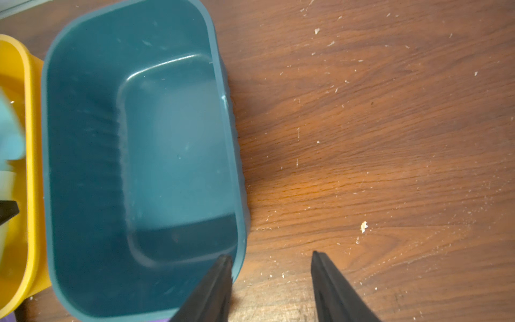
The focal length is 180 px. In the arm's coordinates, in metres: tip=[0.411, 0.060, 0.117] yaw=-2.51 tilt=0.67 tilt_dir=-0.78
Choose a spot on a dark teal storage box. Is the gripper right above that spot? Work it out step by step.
Dark teal storage box: pixel (147, 210)
Going straight down, the gripper lands at: (276, 233)
Error right in the picture ≈ -0.145 m
Error up in the picture ≈ 0.019 m
Picture right, in the arm's axes = (cos(yaw), sin(yaw)) = (cos(-2.51), sin(-2.51)) = (-0.807, -0.590)
Picture up, in the arm's axes = (-sin(yaw), cos(yaw)) = (0.590, -0.807)
Move = error right × picture right + error up × picture up = -0.145 × (-0.807, -0.590) + 0.019 × (0.590, -0.807) = (0.128, 0.070) m
Target = tip + move = (0.411, 0.060) + (0.128, 0.070) = (0.539, 0.130) m
Distance to move = √(0.128² + 0.070²) = 0.146 m
Lined up (within 0.02 m)? 0.146 ≥ 0.02, so no
